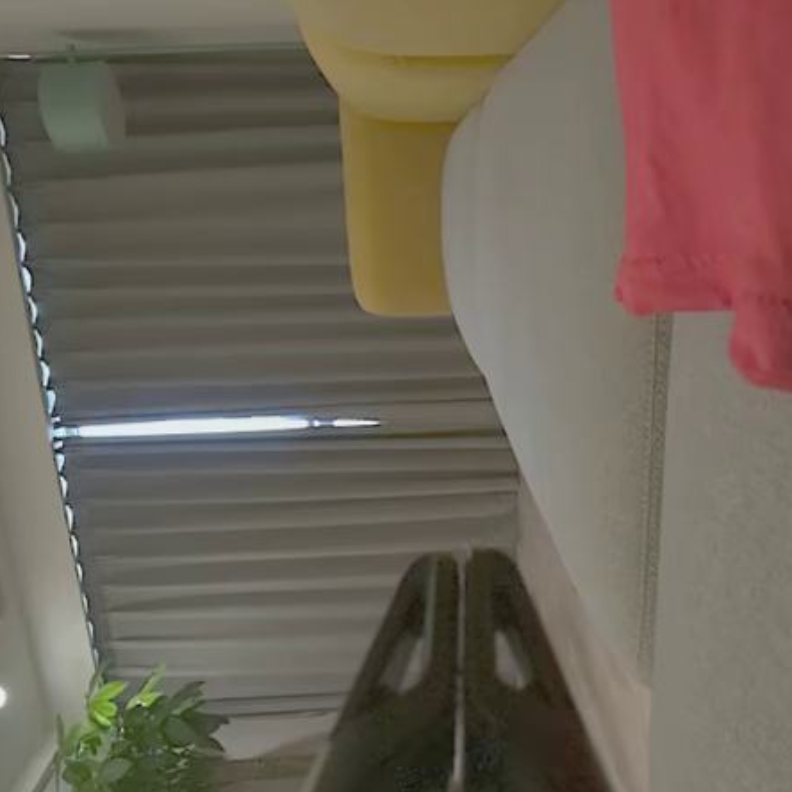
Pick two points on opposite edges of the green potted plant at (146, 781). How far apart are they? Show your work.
Physical span ≈ 58.6 cm
Edge pixels: (57, 788), (213, 776)
Span in pixels = sqrt((213 - 57)^2 + (788 - 776)^2) = 156 px
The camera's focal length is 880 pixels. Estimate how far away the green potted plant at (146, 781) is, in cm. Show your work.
Distance from the camera = focal length * physical span / span in pixels = 880 * 58.6 / 156 = 330.6 cm
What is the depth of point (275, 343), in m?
3.649
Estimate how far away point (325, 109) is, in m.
3.341
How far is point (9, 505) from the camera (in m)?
3.792
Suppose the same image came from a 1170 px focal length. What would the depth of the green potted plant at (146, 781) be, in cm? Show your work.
Distance from the camera = focal length * physical span / span in pixels = 1170 * 58.6 / 156 = 439.5 cm
